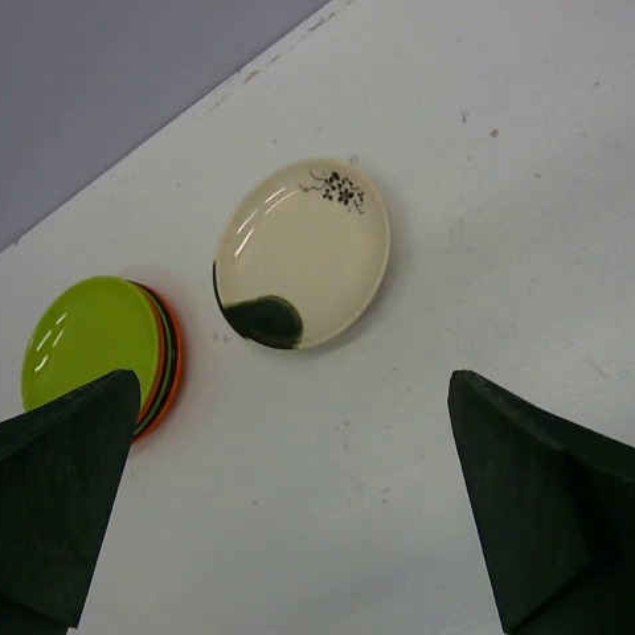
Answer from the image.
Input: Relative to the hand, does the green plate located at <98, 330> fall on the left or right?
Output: left
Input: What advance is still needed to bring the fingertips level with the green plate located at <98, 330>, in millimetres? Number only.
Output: 203
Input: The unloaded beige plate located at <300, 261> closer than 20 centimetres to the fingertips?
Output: Nope.
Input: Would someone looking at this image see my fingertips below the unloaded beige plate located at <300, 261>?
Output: Yep.
